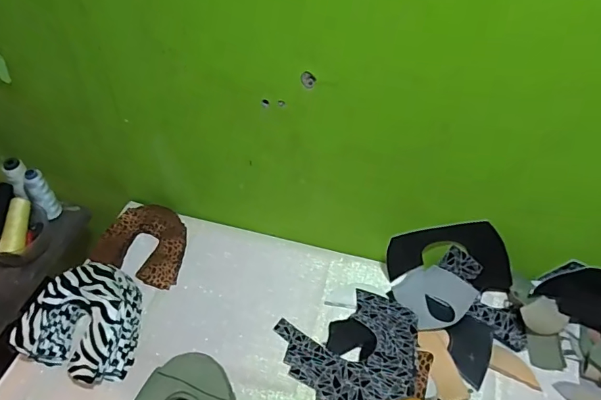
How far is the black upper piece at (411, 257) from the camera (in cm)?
72.3
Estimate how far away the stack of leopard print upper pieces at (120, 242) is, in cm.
85.4
